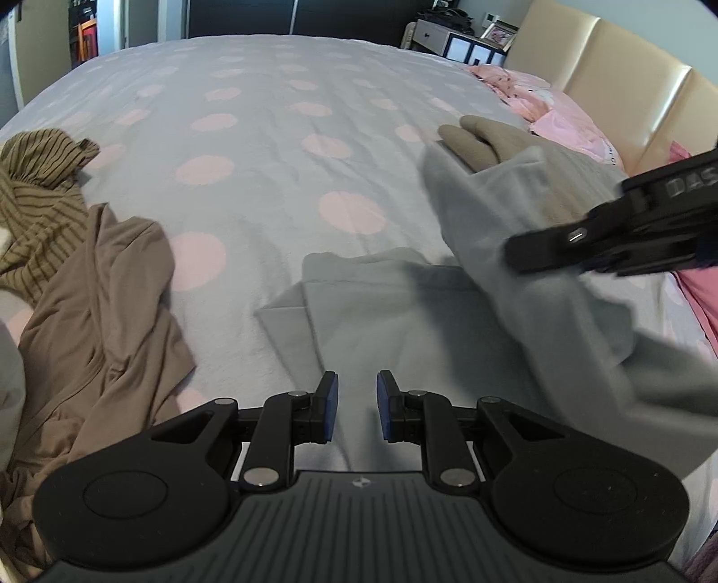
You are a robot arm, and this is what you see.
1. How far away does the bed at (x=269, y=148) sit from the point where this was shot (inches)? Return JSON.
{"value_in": 15.6}
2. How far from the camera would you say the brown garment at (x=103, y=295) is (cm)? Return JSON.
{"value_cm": 19.5}
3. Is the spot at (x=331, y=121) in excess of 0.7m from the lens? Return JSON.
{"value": false}
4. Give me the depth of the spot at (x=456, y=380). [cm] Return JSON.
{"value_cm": 21.8}
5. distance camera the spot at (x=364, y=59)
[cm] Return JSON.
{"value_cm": 84.0}
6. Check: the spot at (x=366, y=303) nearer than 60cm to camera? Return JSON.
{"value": true}
